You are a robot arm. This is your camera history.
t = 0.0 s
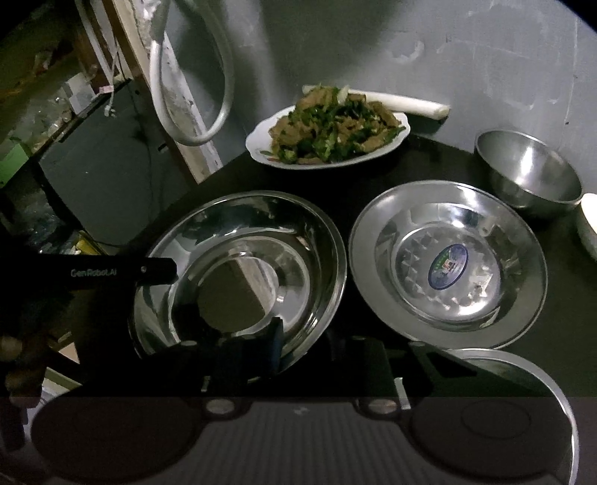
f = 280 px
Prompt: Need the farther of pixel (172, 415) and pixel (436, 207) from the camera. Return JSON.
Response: {"answer": "pixel (436, 207)"}

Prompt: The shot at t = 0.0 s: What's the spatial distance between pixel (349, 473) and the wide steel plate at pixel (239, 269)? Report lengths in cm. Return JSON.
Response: {"answer_cm": 18.5}

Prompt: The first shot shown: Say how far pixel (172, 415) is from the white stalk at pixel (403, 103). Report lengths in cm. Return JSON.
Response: {"answer_cm": 36.4}

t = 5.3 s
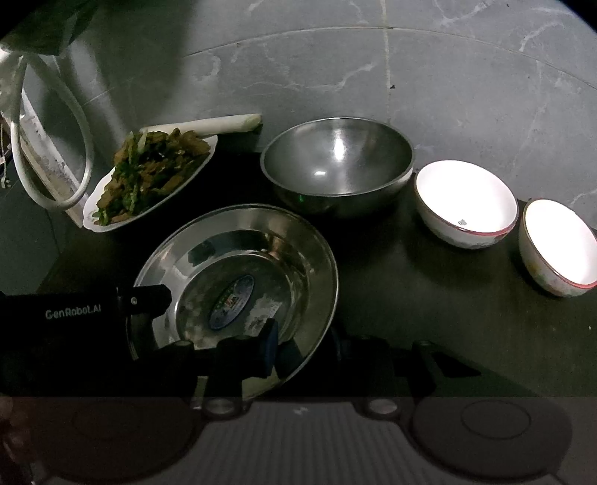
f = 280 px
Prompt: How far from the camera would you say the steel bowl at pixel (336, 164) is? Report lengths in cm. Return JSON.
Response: {"answer_cm": 25.0}

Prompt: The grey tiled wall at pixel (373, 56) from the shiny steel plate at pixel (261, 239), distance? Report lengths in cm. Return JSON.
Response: {"answer_cm": 18.5}

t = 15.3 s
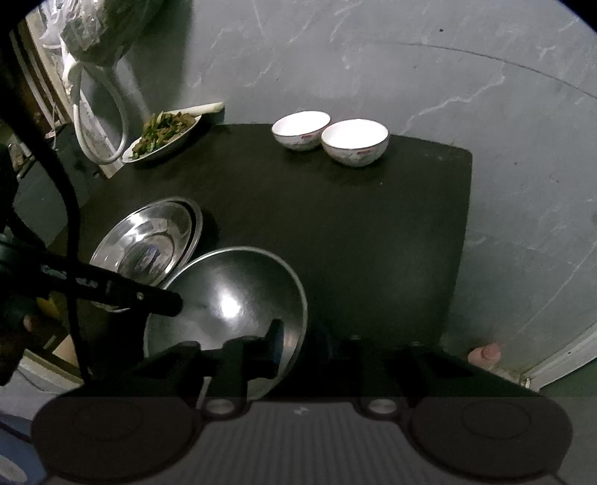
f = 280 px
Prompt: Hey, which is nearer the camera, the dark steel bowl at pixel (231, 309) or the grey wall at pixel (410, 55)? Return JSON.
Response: {"answer": "dark steel bowl"}

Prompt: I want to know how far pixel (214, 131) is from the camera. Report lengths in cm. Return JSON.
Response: {"answer_cm": 50.9}

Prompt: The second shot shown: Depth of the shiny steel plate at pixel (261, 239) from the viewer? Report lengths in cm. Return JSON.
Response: {"answer_cm": 20.6}

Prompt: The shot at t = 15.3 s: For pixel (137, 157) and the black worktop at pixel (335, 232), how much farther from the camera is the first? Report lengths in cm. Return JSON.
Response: {"answer_cm": 18.7}

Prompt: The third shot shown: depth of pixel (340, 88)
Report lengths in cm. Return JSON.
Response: {"answer_cm": 35.6}

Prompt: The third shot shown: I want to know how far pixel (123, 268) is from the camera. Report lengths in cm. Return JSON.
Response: {"answer_cm": 30.1}

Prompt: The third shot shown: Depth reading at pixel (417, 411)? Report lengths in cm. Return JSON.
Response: {"answer_cm": 5.0}

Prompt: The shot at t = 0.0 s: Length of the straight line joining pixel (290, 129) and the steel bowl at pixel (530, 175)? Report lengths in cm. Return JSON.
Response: {"answer_cm": 28.0}

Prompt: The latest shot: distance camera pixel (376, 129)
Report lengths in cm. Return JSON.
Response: {"answer_cm": 34.4}

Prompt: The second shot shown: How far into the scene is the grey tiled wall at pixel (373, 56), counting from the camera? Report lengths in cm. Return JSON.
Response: {"answer_cm": 18.3}

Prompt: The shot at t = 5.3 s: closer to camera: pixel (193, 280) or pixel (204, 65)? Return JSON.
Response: {"answer": "pixel (193, 280)"}

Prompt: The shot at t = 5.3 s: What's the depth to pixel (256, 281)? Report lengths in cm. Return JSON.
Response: {"answer_cm": 19.5}

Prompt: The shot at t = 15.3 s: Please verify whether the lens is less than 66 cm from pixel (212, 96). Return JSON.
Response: {"answer": true}

